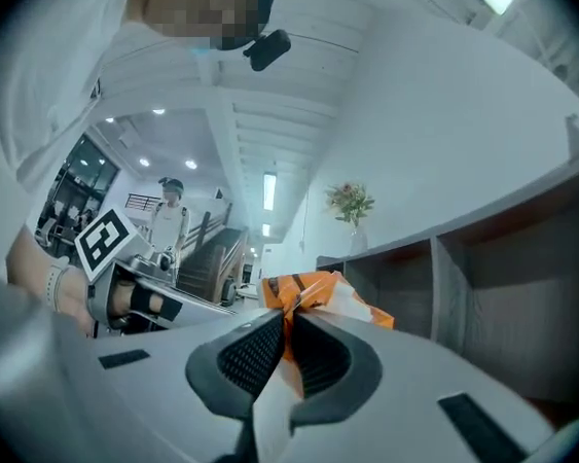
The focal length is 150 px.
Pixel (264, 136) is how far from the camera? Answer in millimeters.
1847

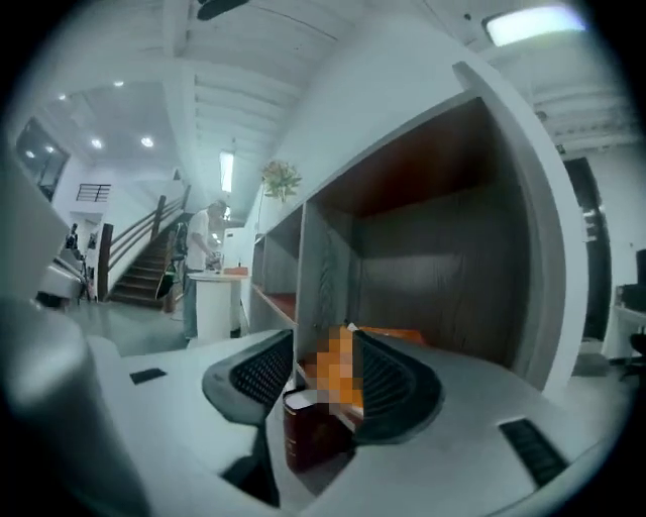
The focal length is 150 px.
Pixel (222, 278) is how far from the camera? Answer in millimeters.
1157

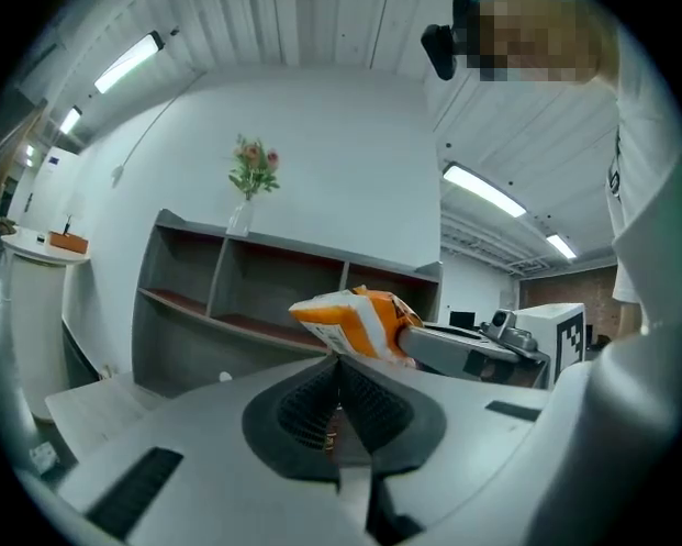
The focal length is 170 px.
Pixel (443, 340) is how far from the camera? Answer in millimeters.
105

